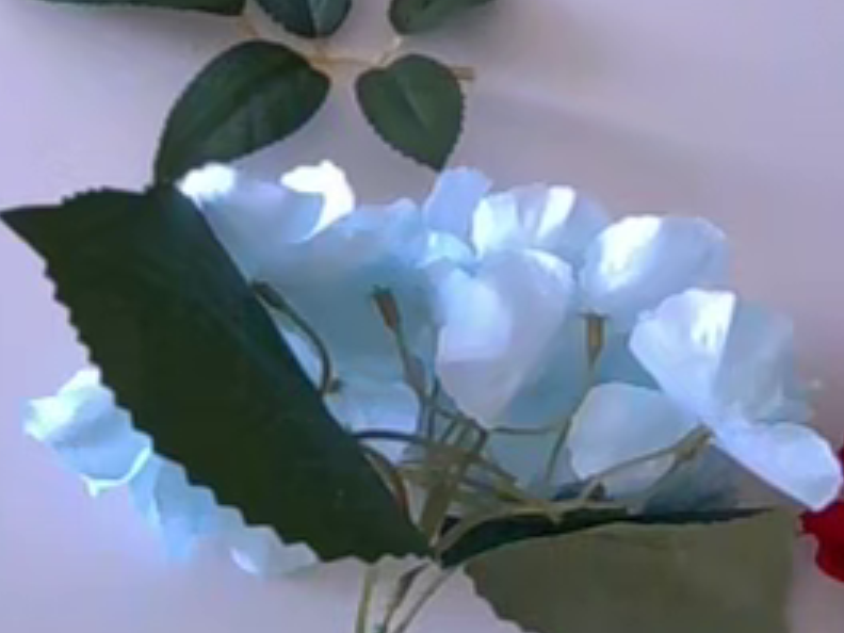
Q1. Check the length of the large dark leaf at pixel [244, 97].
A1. Approx. 49 millimetres

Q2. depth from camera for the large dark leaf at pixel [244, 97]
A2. Approx. 354 millimetres

